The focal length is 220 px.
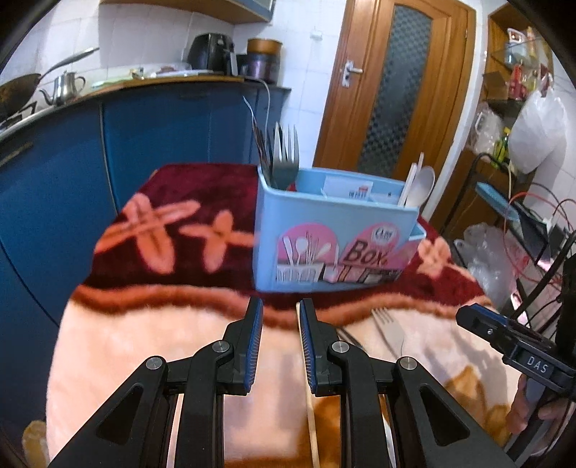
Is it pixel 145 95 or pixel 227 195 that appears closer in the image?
pixel 227 195

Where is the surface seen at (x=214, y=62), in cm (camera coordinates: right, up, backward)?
(-33.8, 90.4, -77.3)

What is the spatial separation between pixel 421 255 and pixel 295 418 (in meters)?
0.31

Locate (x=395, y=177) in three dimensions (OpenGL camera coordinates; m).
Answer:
(0.745, 0.456, -1.290)

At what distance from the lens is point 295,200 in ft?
0.51

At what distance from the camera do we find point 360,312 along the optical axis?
210mm

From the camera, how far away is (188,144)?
71.4 cm

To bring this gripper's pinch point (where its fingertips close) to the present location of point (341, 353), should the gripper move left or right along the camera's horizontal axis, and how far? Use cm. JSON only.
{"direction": "right", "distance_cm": 2.1}

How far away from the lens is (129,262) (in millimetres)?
208

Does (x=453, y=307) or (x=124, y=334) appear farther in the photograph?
(x=453, y=307)

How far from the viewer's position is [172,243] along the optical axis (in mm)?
239

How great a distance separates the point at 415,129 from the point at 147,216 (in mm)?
1454

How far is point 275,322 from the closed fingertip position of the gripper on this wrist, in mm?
67

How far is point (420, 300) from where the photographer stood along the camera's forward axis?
232 mm

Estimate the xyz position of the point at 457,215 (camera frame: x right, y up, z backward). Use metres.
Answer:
(0.672, 0.119, -0.659)

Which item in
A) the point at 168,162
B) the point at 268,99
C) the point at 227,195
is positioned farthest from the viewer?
the point at 268,99

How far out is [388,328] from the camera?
194mm

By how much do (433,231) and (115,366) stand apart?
0.52 meters

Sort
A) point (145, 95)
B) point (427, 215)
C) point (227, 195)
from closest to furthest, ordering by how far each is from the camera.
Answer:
1. point (227, 195)
2. point (145, 95)
3. point (427, 215)

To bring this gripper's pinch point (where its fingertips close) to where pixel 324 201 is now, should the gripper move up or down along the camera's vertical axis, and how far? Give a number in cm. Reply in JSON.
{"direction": "up", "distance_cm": 6.7}

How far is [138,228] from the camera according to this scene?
0.25m

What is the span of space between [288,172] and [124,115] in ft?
1.87

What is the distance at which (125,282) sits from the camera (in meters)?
0.18

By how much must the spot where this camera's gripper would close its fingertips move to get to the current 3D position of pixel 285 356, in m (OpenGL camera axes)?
(0.002, -0.054, -0.034)

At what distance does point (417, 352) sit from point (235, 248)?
9.10 inches

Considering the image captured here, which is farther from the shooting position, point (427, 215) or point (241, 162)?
point (427, 215)

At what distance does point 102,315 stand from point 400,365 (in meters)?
0.23
